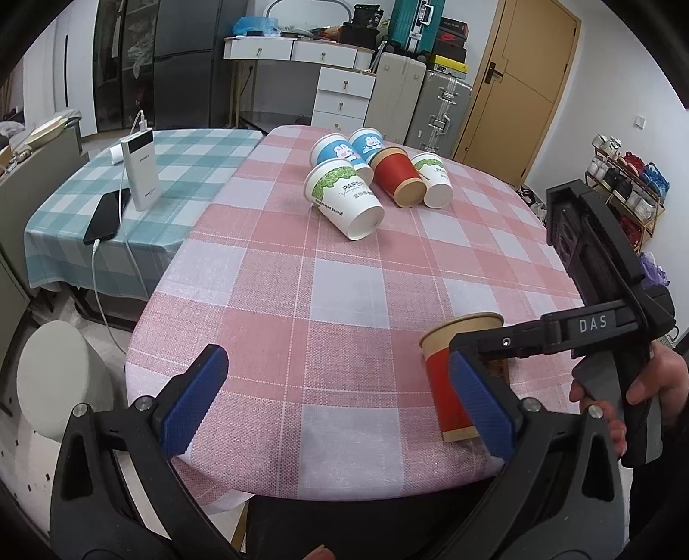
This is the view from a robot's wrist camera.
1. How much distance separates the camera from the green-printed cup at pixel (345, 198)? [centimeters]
31.5 centimeters
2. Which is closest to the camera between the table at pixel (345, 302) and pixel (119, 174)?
the table at pixel (345, 302)
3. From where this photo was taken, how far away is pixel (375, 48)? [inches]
54.2 inches
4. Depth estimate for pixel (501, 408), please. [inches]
2.4 inches
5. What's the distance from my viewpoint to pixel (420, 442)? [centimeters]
18.3 centimeters
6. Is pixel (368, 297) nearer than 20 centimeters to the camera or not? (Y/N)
N
